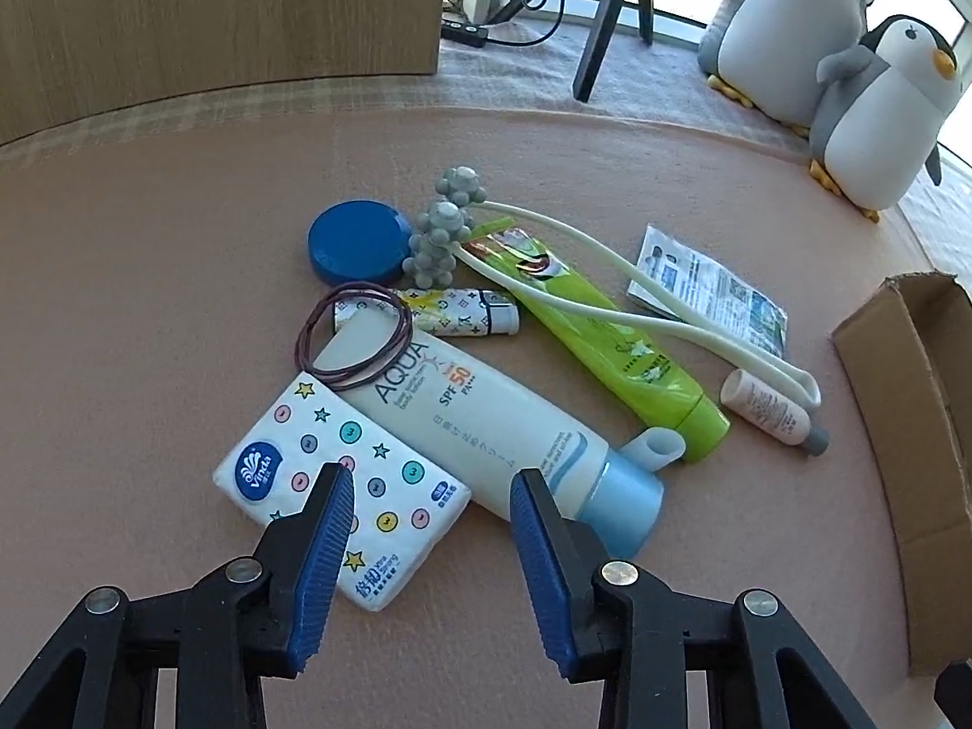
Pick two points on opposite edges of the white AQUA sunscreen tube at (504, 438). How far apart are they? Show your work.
Real span ≈ 4.5 cm
Endpoints: (479, 502), (524, 388)
Span in the image = √((524 - 479)² + (502 - 388)²) = 123 px
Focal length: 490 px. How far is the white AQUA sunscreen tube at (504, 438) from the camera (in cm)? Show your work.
Distance from the camera = focal length · real span / span in the image = 490 · 4.5 / 123 = 17.9 cm
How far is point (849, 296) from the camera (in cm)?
26.8
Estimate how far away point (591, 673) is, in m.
0.062
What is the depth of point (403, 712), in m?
0.143
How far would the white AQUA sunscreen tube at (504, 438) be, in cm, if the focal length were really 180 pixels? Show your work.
Distance from the camera = focal length · real span / span in the image = 180 · 4.5 / 123 = 6.6 cm
